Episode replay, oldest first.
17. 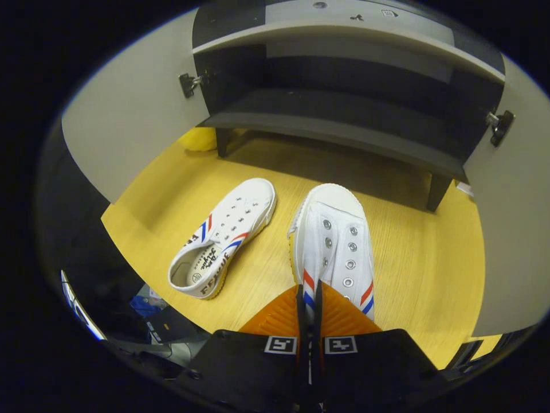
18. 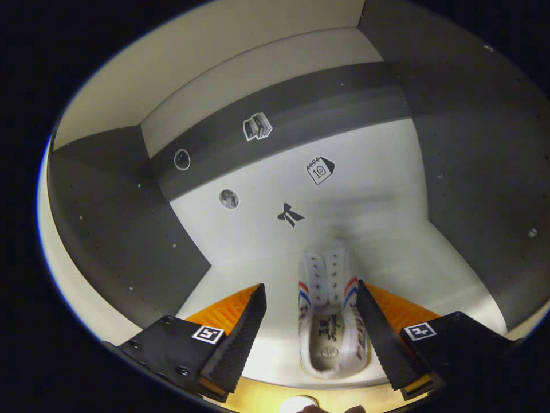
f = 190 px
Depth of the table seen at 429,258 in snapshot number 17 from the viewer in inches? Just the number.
7.4
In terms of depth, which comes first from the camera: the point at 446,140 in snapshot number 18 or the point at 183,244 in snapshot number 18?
point at 446,140 in snapshot number 18
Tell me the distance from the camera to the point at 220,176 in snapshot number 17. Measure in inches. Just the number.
14.1
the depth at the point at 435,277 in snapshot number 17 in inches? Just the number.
6.6
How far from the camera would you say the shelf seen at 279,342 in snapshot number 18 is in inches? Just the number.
6.5
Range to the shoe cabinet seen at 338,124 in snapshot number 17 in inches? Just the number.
8.9
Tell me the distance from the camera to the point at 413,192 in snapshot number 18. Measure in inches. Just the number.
9.1
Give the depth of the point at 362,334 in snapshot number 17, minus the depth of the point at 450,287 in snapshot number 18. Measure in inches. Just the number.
-2.2
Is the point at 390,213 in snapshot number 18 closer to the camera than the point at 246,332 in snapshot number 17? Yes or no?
No
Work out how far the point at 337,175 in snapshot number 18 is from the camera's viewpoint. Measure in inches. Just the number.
10.0
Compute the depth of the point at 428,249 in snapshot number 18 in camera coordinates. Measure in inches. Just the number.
7.4
